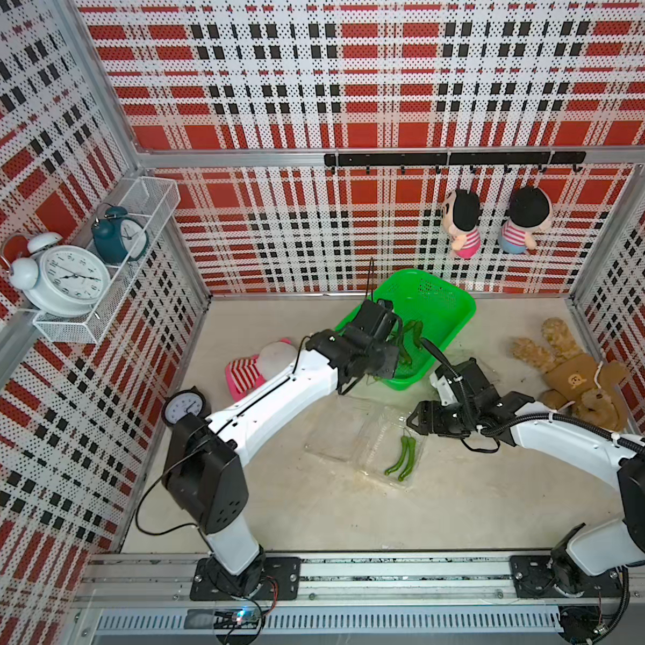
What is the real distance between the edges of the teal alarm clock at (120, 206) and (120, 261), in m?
0.11
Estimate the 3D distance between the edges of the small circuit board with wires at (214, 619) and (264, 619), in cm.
11.1
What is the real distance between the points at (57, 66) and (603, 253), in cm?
130.6
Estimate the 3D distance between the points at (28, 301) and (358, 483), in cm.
68.7
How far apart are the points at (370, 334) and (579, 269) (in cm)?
87.1
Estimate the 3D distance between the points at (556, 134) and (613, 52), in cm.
16.7
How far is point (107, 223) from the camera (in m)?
0.71
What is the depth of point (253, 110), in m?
0.85
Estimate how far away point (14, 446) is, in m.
0.62
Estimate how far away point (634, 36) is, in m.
0.75
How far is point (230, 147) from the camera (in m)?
0.91
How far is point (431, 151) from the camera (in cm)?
91.2
